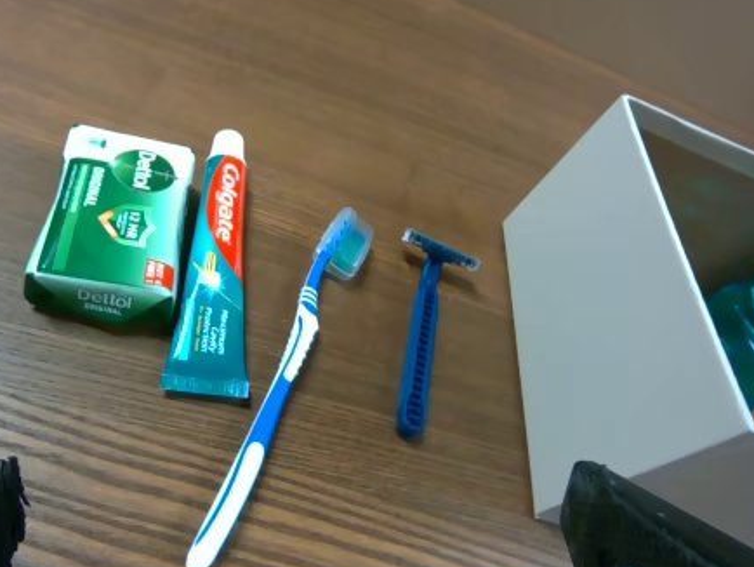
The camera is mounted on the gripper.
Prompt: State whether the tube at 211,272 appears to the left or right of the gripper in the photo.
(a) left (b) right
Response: a

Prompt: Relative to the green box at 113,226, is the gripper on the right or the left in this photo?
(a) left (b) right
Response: b

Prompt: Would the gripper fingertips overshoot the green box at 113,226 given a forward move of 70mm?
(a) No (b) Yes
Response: a

